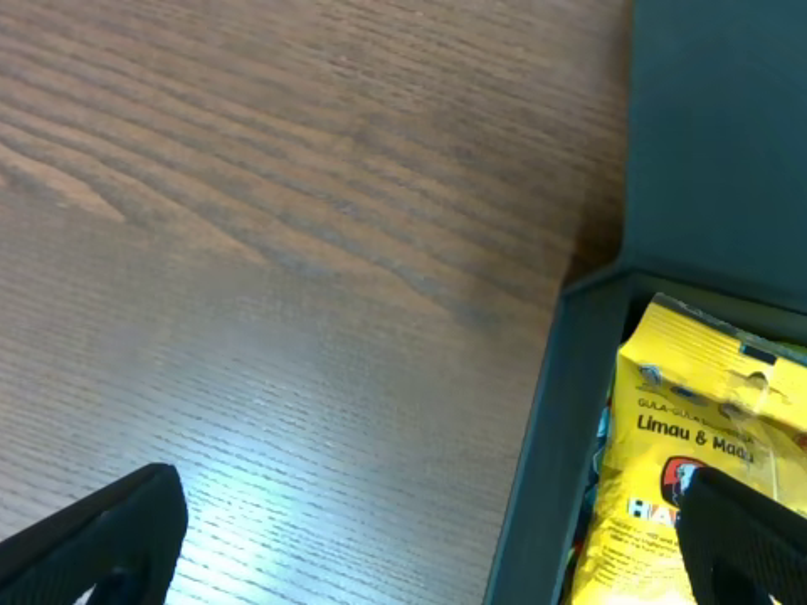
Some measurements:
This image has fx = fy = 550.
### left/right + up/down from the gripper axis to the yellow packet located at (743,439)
Right: 4.3 inches, down: 2.0 inches

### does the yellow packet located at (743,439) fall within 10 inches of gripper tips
Yes

